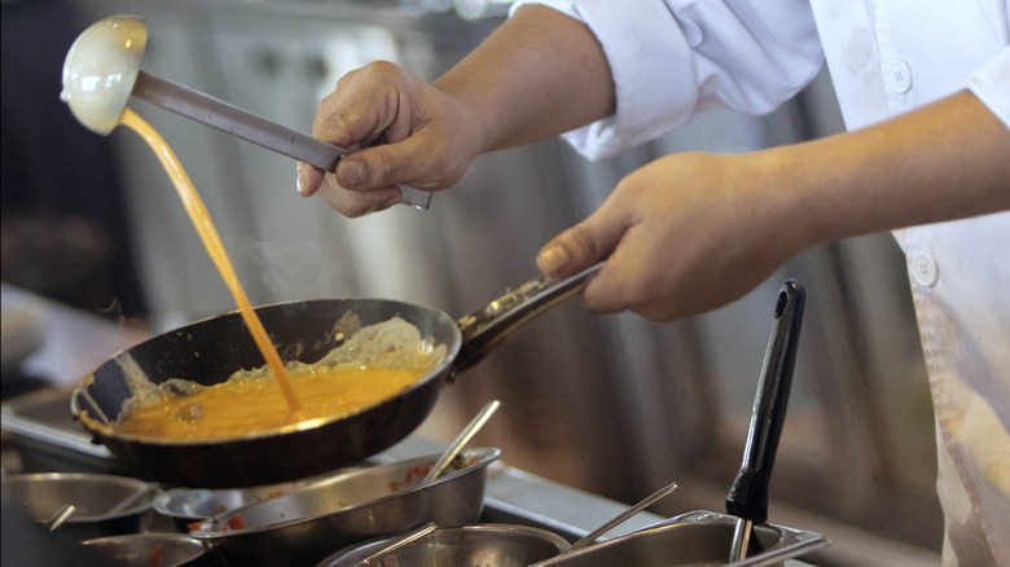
**Question:** What's the camera's distance to the ladle handle at <250, 127> (feet)? Round it.
**Answer:** 4 feet

**Question:** Let me know the depth of the ladle at <124, 78>. [feet] Round it.
**Answer:** 3 feet

**Question:** Does the stream of beaten egg fall at a range of less than 6 feet from the camera?
**Answer:** yes

**Question:** Work out how far the spot at pixel <640, 0> is from the camera's viewpoint. [feet] Round it.
**Answer:** 4 feet

**Question:** Please tell me the depth of the spot at pixel <781, 14> as seen from the camera. [feet] Round it.
**Answer:** 4 feet

